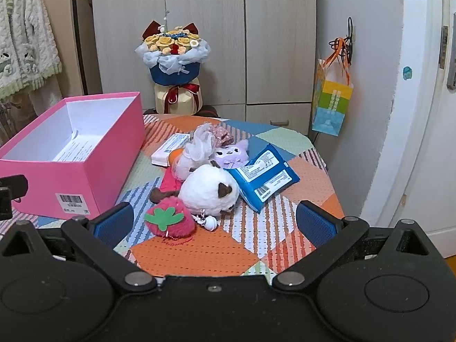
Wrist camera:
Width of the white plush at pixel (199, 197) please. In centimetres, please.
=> The white plush at pixel (199, 197): about 7.2cm.
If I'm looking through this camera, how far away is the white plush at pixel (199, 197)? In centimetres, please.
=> Depth: 33.1cm.
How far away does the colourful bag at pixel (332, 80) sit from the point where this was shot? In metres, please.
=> Approximately 0.771m.
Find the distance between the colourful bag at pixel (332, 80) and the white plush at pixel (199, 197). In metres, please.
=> I'd say 0.665m.
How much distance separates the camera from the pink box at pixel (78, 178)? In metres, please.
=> Approximately 0.303m.
